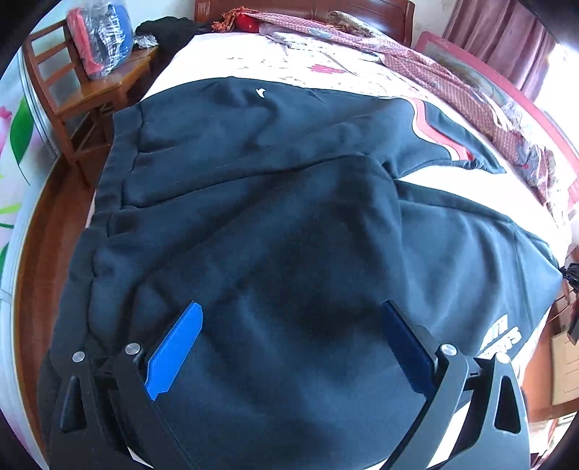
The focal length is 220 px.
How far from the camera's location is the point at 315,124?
220mm

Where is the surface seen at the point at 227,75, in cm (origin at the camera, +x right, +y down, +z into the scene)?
(-12.8, -34.5, 35.1)

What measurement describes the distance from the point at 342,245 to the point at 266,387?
3.44 inches

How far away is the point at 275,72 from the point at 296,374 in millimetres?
526

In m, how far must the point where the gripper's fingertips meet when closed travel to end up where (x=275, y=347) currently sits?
0.033

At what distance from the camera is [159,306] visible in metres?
0.103

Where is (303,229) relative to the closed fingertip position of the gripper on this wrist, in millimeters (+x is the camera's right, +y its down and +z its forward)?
(9, -42, 2)

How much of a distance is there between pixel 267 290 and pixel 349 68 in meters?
0.720

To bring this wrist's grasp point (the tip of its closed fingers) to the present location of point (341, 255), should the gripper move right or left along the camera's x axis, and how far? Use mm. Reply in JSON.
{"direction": "right", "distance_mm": 30}

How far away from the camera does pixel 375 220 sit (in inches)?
4.98

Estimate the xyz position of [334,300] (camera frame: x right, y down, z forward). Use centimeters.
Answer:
(2.5, 3.1, 11.5)

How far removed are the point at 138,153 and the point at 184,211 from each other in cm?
9.5

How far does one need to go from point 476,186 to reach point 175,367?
1.570ft

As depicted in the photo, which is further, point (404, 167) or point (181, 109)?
point (404, 167)

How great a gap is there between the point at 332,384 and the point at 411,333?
49 millimetres

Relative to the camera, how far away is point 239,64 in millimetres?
401

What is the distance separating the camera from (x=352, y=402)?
91 millimetres

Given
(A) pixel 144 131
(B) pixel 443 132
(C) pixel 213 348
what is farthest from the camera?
(B) pixel 443 132

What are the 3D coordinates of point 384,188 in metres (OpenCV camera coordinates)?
(0.064, -0.036, 0.138)

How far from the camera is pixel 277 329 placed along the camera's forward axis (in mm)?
110

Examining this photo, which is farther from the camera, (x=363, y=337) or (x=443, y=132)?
(x=443, y=132)

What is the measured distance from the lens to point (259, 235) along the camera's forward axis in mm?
128

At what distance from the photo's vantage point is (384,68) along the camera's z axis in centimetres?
65.6

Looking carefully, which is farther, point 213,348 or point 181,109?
point 181,109

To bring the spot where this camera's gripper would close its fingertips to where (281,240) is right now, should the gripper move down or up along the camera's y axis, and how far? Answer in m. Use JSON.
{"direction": "up", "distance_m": 0.036}

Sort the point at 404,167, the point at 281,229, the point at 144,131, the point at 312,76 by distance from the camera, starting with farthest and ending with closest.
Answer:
1. the point at 312,76
2. the point at 404,167
3. the point at 144,131
4. the point at 281,229

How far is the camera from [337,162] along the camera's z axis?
0.474ft
